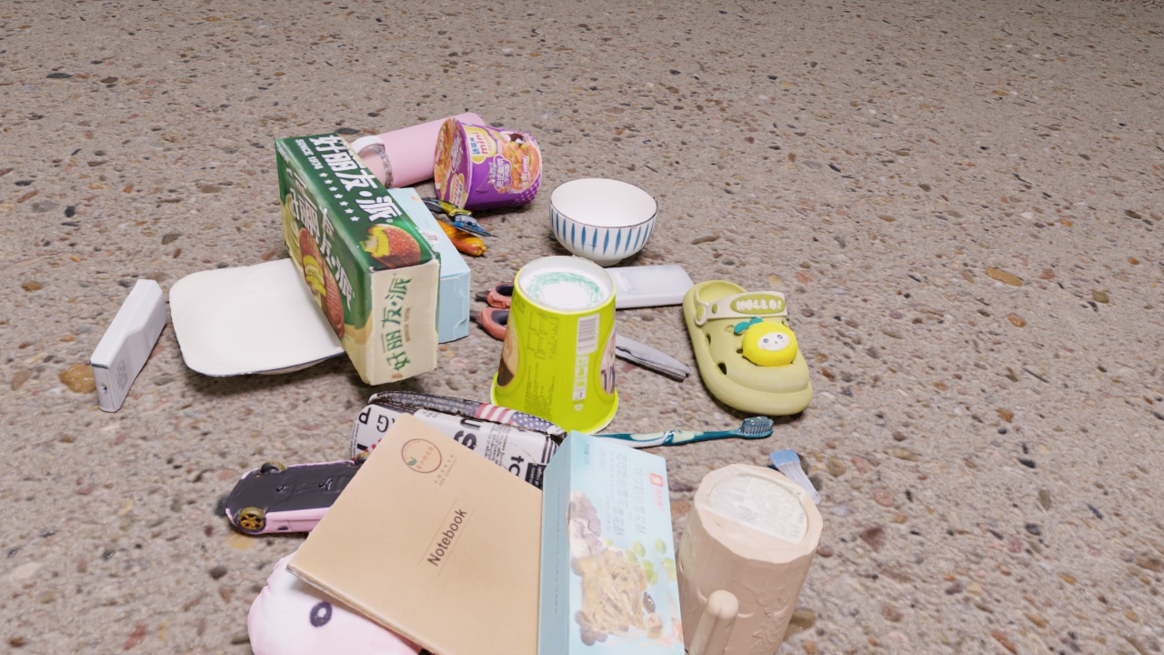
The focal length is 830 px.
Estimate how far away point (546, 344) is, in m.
0.632
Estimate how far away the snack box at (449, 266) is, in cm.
80.7
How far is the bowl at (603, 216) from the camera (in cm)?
90.5
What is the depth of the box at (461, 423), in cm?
63.9
